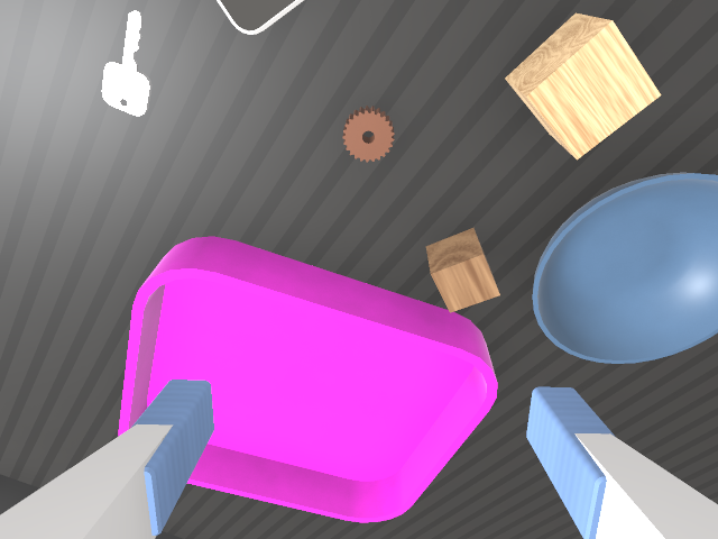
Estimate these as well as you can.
depth reading for the bowl located at (634, 272) (cm) = 30
depth reading for the surface at (340, 133) (cm) = 26
depth reading for the gear located at (373, 125) (cm) = 25
